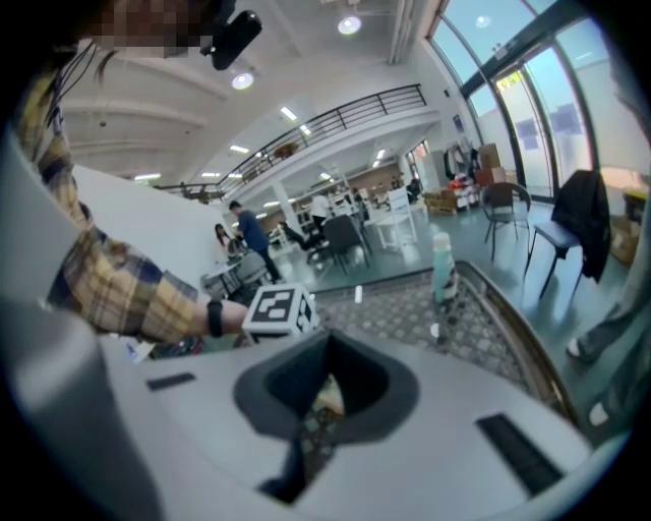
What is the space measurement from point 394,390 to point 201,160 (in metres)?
7.974

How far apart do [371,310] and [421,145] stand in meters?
7.100

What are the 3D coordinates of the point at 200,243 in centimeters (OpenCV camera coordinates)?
(-261.9, -26.5, 255.8)

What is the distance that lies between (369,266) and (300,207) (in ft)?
12.680

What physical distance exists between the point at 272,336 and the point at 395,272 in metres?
1.715

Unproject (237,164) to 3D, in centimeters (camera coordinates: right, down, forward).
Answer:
(-500.1, -497.9, 678.4)

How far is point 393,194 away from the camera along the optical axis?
181.5cm

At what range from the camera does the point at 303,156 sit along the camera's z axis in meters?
3.822

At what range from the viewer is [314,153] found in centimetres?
378.7

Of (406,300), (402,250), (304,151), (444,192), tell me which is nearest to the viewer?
(406,300)

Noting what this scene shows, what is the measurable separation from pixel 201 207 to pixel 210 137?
4.014 m

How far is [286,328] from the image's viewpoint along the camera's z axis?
6.17 inches

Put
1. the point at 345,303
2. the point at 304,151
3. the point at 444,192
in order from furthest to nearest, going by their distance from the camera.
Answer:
the point at 304,151 > the point at 444,192 > the point at 345,303

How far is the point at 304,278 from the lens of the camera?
2578 millimetres

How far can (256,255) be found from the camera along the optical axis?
214.2cm

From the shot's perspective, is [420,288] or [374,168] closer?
[420,288]

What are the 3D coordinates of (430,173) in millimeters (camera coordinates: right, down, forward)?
(3165, -2634, 3995)

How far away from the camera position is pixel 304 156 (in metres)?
3.829

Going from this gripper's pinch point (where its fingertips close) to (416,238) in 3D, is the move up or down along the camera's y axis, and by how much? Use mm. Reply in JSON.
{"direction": "up", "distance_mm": 337}

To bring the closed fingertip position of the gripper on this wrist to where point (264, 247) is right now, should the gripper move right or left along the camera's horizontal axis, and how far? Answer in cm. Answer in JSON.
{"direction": "left", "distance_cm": 112.1}

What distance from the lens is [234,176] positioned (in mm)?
4857

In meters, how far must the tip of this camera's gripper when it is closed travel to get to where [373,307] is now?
0.365

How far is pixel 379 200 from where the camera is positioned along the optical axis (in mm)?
6952

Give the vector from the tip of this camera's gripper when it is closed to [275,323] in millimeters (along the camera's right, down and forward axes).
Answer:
(-58, 24, 59)

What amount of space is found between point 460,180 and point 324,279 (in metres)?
3.222

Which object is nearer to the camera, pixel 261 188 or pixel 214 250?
pixel 214 250

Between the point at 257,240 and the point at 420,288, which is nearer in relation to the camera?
the point at 420,288
